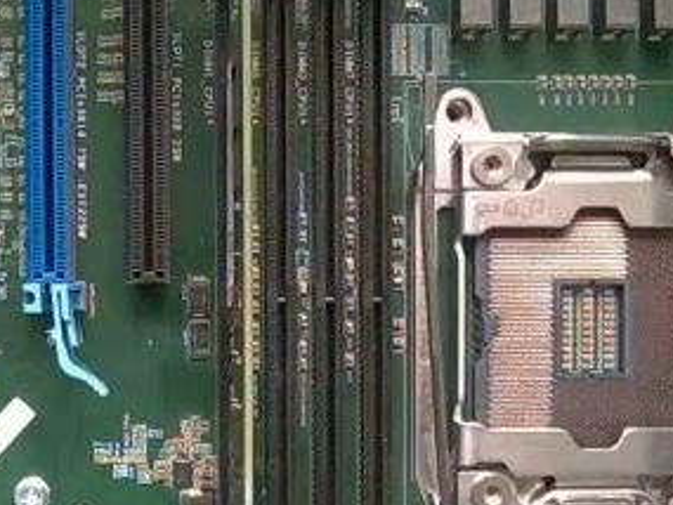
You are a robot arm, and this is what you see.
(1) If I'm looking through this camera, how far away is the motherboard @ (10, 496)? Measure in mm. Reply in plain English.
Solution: The distance between the camera and the motherboard @ (10, 496) comes out to 191 mm.
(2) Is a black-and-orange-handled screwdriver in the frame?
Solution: no
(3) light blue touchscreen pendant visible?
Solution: no
